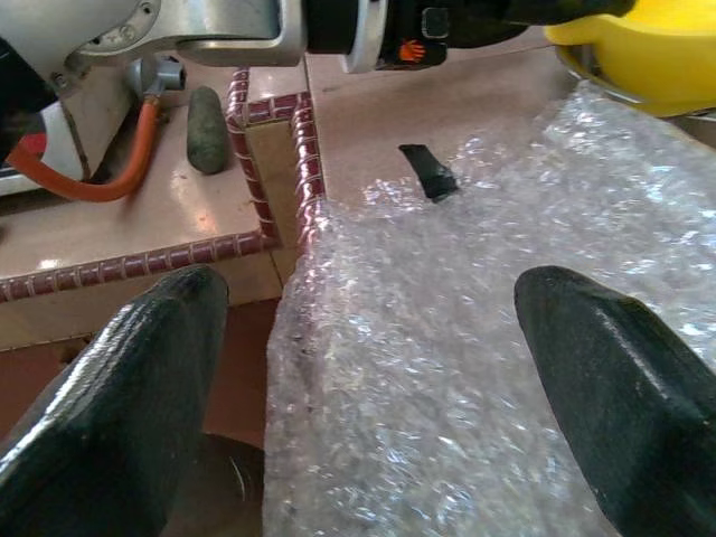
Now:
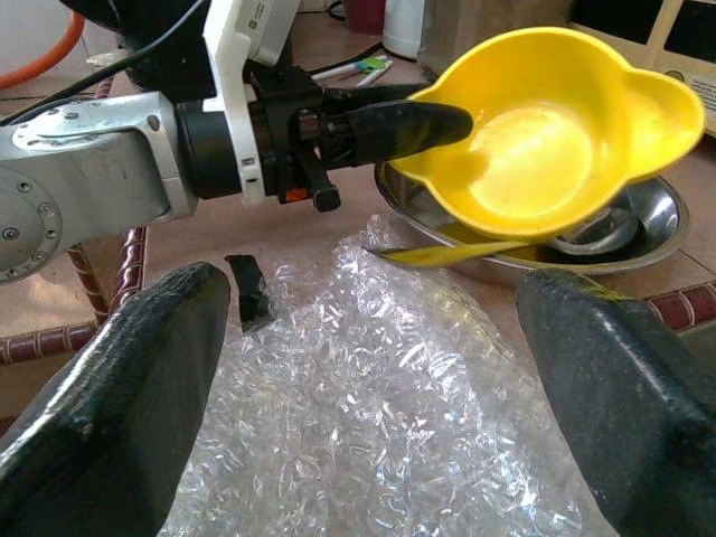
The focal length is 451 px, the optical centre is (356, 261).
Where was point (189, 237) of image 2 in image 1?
[357, 133]
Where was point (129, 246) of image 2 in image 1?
[302, 143]
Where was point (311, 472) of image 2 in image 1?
hidden
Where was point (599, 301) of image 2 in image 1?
on the gripper
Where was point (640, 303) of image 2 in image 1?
on the gripper
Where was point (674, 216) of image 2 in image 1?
out of view
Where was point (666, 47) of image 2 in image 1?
out of view
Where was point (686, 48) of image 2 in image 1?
out of view
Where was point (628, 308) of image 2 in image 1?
on the gripper
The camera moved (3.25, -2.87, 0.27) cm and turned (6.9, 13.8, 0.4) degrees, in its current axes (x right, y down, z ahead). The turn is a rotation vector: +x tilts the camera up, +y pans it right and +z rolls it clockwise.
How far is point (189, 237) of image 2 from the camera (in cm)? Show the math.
Match in image 1: (357, 133)
Lens distortion: small
With the camera's turn undone = (357, 133) rotated by (-6.9, -13.8, -0.4) degrees = (247, 188)
Disparity in x = 247 - 189 = 58 px
Pixels from centre = 247 - 356 = -109 px
Depth = (focal length * move right - pixels from centre * move ahead) / disparity = (451 * 3.25 - (-109) * 0.27) / 58 = (1465.75 - (-29.43)) / 58 = 1495.18 / 58 = 25.8 cm
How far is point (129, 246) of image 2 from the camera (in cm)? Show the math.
Match in image 1: (302, 143)
Lens distortion: small
With the camera's turn undone = (302, 143) rotated by (-6.9, -13.8, -0.4) degrees = (188, 195)
Disparity in x = 188 - 129 = 59 px
Pixels from centre = 188 - 356 = -168 px
Depth = (focal length * move right - pixels from centre * move ahead) / disparity = (451 * 3.25 - (-168) * 0.27) / 59 = (1465.75 - (-45.36)) / 59 = 1511.11 / 59 = 25.6 cm
